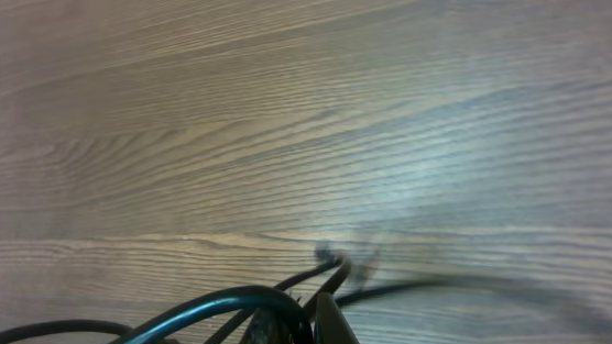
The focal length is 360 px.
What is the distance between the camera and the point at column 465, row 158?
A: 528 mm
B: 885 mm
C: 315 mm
C
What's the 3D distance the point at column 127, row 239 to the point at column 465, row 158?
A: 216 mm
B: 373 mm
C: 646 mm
B
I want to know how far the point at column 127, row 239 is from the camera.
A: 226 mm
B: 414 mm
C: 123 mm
B
